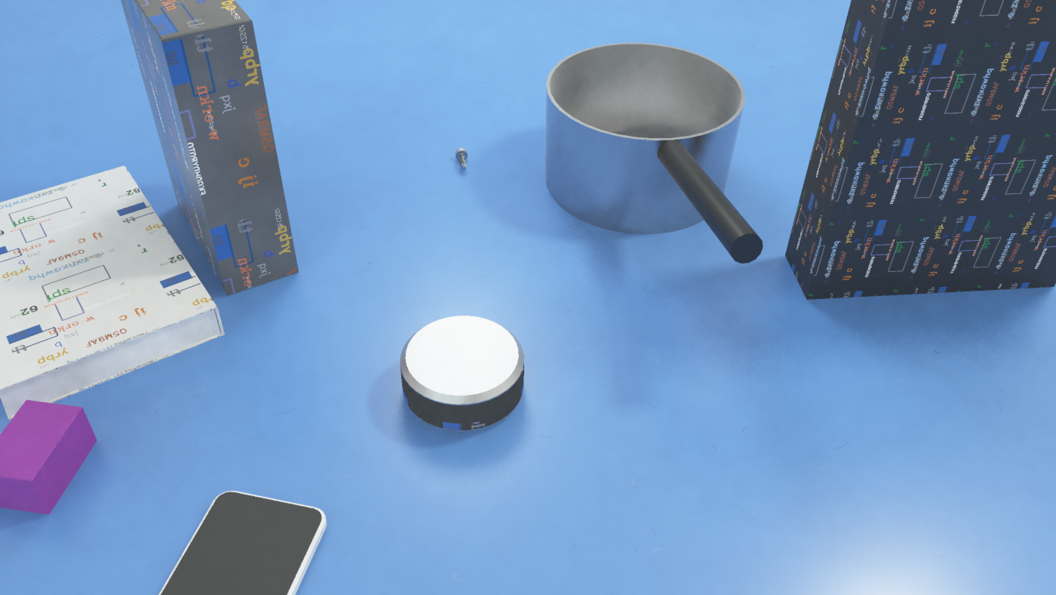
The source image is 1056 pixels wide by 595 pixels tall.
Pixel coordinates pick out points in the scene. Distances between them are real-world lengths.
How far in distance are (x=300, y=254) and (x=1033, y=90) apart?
558 millimetres

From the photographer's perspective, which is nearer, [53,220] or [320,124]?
[53,220]

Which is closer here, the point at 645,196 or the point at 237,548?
the point at 237,548

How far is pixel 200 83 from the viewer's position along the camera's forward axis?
61.3cm

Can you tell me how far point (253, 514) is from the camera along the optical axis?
0.564m

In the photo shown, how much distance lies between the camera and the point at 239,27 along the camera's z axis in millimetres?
605

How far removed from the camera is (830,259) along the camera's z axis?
2.329 feet

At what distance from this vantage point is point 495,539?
56.4cm

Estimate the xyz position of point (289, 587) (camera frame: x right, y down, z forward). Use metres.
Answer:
(-0.136, 0.165, 0.528)

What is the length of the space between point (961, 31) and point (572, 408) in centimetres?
35.2

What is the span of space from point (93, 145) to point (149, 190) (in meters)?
0.105

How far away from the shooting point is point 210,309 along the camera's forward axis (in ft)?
2.208

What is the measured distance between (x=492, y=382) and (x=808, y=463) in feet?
0.709

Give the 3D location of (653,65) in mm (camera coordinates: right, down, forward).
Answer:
(118, -217, 869)

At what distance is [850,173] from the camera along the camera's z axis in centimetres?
65.8

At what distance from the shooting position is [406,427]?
2.064 feet

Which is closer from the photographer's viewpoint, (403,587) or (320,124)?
(403,587)

